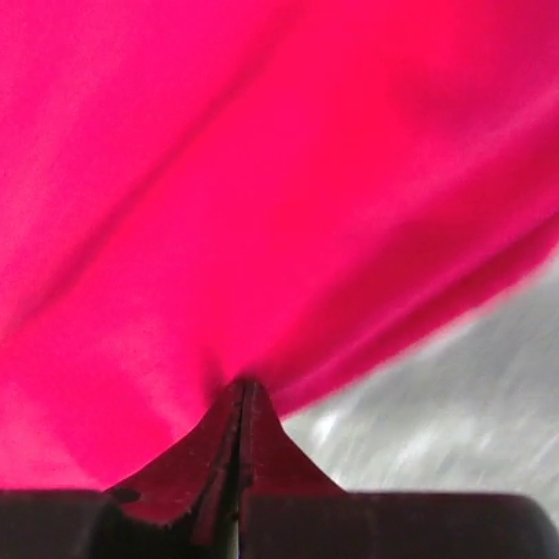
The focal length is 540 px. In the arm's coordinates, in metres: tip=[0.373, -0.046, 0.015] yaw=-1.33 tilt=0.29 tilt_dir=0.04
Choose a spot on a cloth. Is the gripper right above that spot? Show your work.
Cloth: at (92, 212)
Going straight down, the gripper lands at: (244, 394)
Offset right in the picture ≈ -0.032 m
Offset up in the picture ≈ 0.054 m
Picture right, in the arm's axes = (cos(yaw), sin(yaw)) = (cos(-1.33), sin(-1.33)) = (0.238, -0.971)
Picture up, in the arm's axes = (-sin(yaw), cos(yaw)) = (0.971, 0.238)
Move = offset right × picture right + offset up × picture up = -0.032 × (0.238, -0.971) + 0.054 × (0.971, 0.238) = (0.045, 0.044) m
New position = tip + move = (0.373, -0.046) + (0.045, 0.044) = (0.418, -0.002) m
Distance to move = √(0.045² + 0.044²) = 0.063 m
Lined up (within 0.02 m)? 0.063 ≥ 0.02, so no
